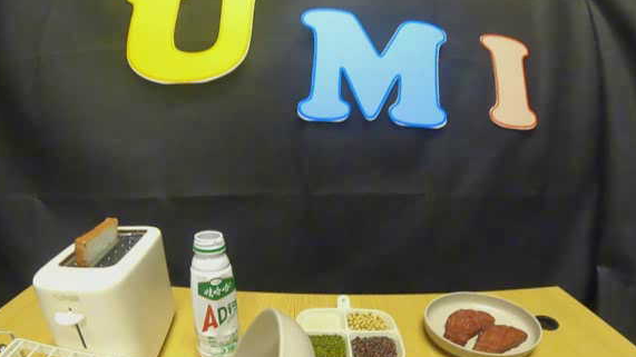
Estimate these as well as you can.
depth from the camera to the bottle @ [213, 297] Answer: 0.376 metres
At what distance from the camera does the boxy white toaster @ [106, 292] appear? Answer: 0.309 metres
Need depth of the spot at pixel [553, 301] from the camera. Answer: 0.628 metres
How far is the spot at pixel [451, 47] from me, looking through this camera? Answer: 0.788 metres
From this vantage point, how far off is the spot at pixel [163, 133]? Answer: 0.709 metres
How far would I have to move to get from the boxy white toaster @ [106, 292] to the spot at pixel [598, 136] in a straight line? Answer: 1.225 metres
